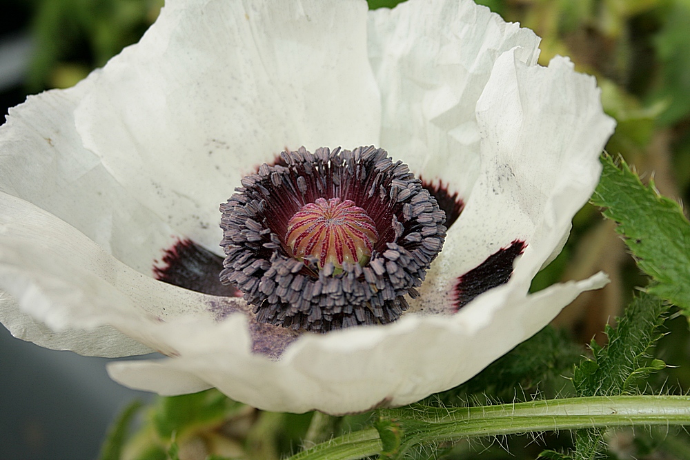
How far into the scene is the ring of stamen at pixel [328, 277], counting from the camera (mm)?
Close to 265 mm.

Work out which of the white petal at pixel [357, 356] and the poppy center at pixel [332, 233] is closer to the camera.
The white petal, it seems.

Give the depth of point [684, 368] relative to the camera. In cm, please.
32.1 cm or so.

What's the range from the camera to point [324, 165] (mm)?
287 mm or so.

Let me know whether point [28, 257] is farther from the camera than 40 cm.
no

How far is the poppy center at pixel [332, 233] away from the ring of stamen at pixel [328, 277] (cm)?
It's about 1.2 cm.

